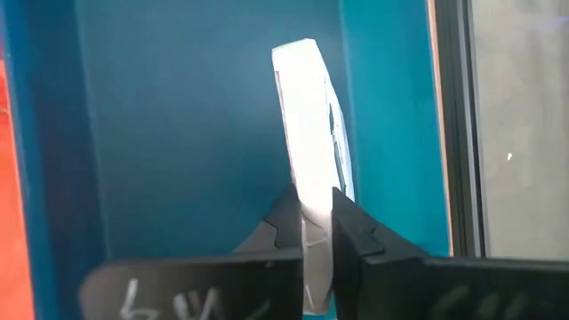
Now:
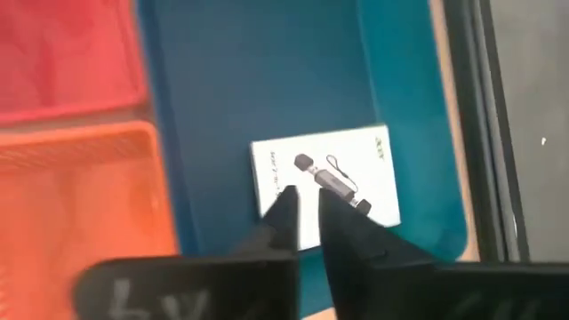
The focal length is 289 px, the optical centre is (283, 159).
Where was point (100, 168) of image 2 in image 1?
out of view
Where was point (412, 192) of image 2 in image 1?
[385, 193]
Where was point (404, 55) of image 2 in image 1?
[386, 25]
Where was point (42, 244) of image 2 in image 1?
out of view
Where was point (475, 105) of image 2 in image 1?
[460, 99]
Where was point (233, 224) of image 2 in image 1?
[155, 223]
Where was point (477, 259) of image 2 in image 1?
hidden
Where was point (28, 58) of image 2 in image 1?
out of view
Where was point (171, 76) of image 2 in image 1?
[77, 19]
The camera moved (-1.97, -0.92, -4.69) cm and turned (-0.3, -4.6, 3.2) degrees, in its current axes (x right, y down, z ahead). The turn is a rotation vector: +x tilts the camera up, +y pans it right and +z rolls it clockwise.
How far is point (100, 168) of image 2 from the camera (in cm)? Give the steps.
Same point in image 1: out of view, so can't triangulate
Depth ~ 18.9 cm
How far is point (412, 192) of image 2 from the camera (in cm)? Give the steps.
Same point in image 1: (385, 193)
Lens distortion: small
With the camera's turn undone = (385, 193) rotated by (0.3, 4.6, -3.2) degrees = (414, 186)
Parallax in y = 186 - 192 = -6 px, too small to triangulate
Depth ~ 24.3 cm
